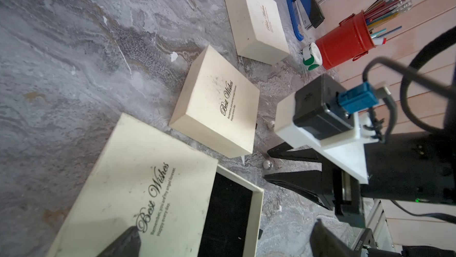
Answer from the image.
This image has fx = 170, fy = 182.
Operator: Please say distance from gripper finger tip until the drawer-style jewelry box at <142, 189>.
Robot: 2.1 inches
